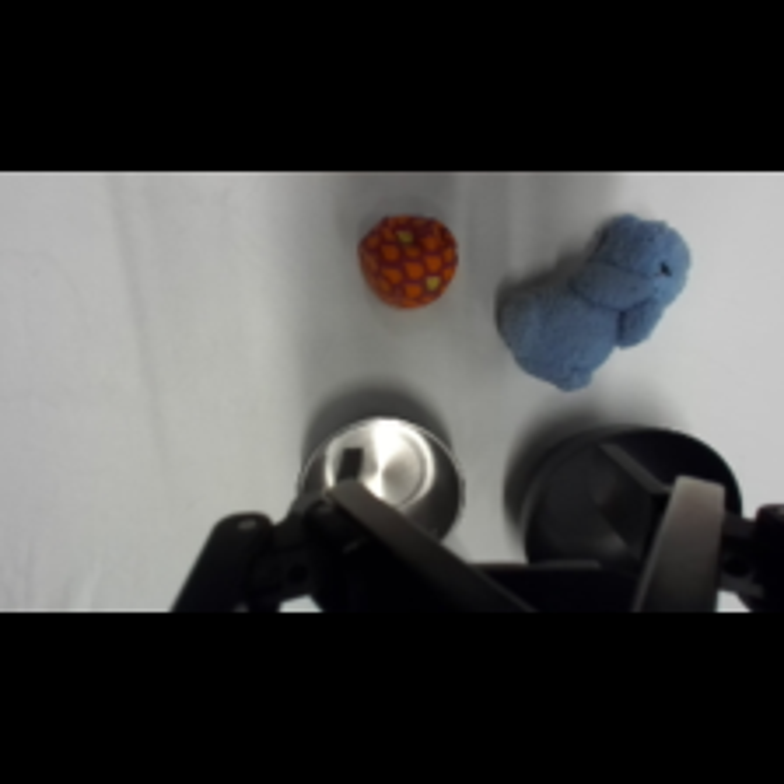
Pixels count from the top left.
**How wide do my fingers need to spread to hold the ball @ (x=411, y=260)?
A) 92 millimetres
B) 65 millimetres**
B

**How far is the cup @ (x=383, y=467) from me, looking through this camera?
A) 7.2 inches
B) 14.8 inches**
B

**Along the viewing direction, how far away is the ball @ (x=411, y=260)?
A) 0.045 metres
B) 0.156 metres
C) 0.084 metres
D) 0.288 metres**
D

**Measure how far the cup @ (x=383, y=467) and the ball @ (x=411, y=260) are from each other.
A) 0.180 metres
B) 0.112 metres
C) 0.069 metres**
A

